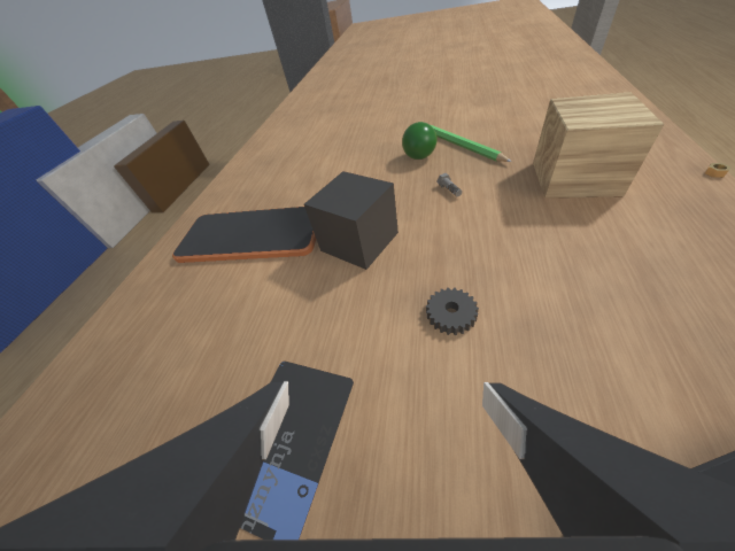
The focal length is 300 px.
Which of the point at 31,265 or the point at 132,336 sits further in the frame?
the point at 31,265

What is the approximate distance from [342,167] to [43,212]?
156.5 centimetres

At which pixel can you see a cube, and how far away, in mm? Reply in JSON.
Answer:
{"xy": [354, 218], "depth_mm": 219}

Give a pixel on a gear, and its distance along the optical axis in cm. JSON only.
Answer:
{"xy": [451, 319], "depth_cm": 20.2}

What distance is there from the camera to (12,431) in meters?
0.205

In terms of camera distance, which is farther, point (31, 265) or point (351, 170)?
point (31, 265)

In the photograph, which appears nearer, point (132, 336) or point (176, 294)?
point (132, 336)

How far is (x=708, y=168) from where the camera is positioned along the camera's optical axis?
0.271m

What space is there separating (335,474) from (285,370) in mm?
71

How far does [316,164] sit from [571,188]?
0.282 meters

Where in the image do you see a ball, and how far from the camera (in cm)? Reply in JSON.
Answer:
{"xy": [419, 140], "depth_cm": 33.1}

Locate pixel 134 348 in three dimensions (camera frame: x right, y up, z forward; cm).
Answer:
(-18.0, -5.7, 23.6)

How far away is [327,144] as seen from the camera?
0.426 meters

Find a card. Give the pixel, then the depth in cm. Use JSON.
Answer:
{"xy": [296, 451], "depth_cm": 17.0}

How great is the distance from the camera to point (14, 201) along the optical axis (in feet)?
3.809

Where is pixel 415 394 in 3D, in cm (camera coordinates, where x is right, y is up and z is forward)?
(2.8, -7.1, 18.2)

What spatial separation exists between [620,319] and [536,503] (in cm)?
12.5

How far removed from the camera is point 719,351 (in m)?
0.173

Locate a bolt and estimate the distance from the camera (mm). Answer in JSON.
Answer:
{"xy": [448, 185], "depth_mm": 304}

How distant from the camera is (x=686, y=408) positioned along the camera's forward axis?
0.157 m

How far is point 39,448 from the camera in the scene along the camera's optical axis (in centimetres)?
19.4

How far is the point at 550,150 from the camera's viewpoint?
0.270 metres

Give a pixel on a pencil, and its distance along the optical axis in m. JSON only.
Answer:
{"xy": [471, 145], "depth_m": 0.350}
